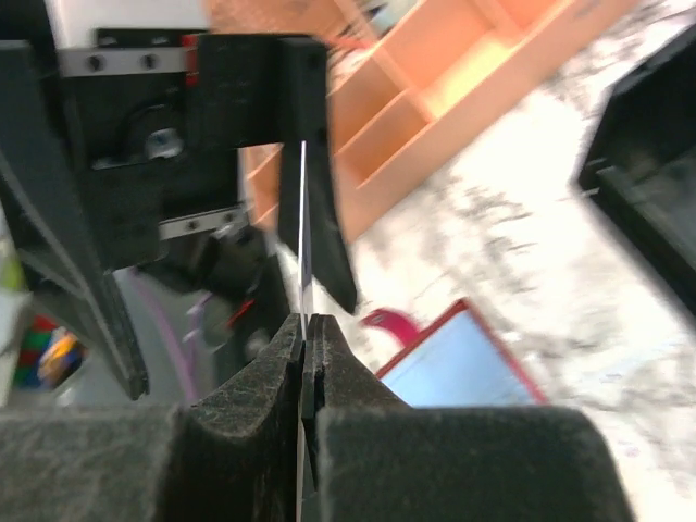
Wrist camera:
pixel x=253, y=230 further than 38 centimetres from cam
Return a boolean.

True

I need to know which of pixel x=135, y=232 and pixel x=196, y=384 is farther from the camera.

Pixel x=196, y=384.

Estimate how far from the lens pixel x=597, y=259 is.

~29.0 centimetres.

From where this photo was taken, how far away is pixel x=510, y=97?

~37.0 centimetres.

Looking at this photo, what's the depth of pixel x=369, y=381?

~9.0 centimetres.

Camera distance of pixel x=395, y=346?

~36.6 centimetres.

